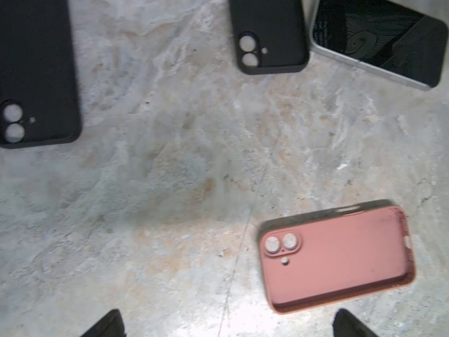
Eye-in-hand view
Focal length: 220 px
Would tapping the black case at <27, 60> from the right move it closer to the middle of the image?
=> no
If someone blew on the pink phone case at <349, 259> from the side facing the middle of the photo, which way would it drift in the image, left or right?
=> right
